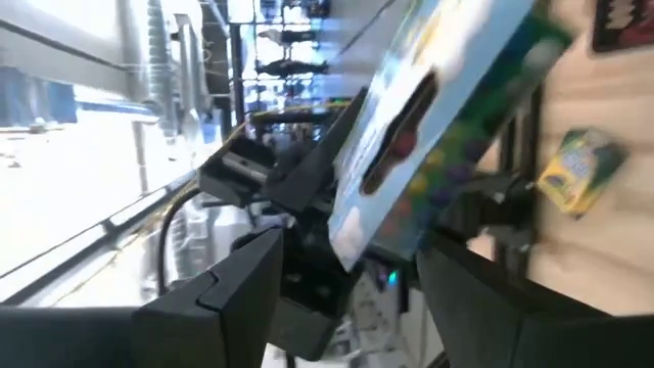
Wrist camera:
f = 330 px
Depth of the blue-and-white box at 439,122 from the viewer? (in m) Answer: Looks like 0.09 m.
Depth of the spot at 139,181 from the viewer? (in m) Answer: Looks like 4.18 m.
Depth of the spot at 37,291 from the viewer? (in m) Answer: Looks like 2.42 m.
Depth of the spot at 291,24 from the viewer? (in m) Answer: Looks like 5.53 m.
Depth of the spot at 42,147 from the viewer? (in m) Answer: Looks like 2.84 m.
